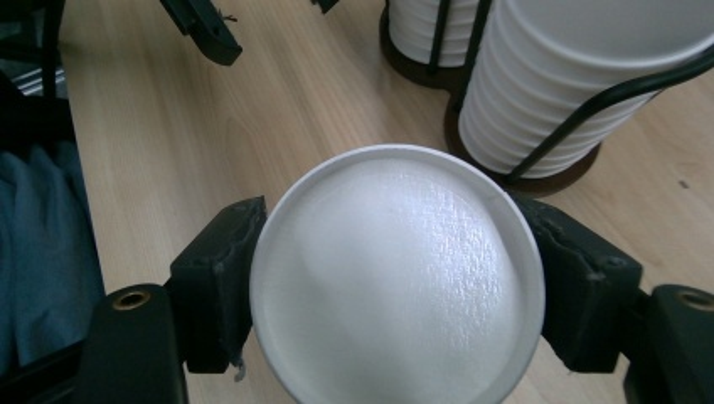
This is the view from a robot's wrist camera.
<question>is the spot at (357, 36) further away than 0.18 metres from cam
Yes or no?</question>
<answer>yes</answer>
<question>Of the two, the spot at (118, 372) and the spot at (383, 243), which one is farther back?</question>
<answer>the spot at (383, 243)</answer>
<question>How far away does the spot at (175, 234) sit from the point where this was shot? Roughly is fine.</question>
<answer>0.27 metres</answer>
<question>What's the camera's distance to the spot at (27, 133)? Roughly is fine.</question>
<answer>0.32 metres</answer>
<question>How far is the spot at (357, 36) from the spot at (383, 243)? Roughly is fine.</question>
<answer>0.27 metres</answer>
